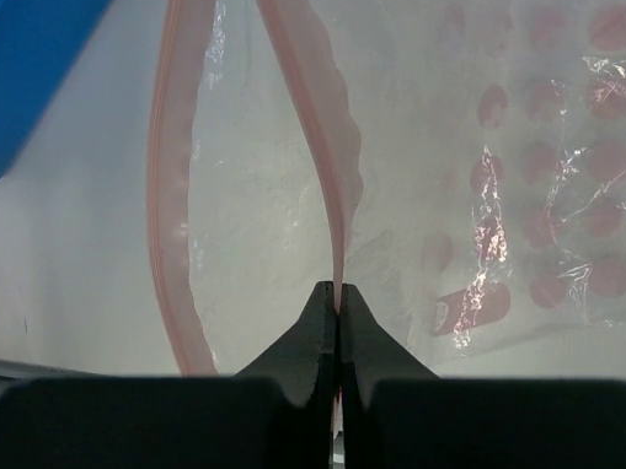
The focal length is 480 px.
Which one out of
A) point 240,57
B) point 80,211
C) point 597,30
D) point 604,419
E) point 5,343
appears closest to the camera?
point 604,419

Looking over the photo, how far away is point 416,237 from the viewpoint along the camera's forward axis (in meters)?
0.340

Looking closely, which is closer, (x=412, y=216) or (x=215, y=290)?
(x=412, y=216)

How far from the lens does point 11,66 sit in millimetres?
318

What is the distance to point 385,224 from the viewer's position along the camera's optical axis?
344mm

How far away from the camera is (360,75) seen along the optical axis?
32.1cm

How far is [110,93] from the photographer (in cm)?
37.6

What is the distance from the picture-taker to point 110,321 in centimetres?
43.9

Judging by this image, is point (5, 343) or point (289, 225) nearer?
point (289, 225)

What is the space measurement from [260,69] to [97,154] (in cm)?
15.5

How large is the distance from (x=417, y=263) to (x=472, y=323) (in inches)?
2.40

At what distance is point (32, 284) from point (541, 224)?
43.5cm

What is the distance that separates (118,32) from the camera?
36.0 centimetres

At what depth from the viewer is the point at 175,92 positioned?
355mm

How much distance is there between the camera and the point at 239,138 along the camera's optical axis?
35.6 centimetres

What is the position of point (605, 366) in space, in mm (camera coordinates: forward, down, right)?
(329, 94, 209)

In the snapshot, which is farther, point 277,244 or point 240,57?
point 277,244

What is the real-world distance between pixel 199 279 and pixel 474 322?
21.8cm

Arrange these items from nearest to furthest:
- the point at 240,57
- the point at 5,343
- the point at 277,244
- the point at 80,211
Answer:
the point at 240,57, the point at 277,244, the point at 80,211, the point at 5,343

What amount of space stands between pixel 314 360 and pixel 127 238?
14.04 inches

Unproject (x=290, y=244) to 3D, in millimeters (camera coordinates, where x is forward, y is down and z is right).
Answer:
(369, 8, -16)

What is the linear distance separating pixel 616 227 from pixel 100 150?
38.4 cm

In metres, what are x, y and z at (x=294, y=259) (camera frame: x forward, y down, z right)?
(0.371, 0.019, -0.014)
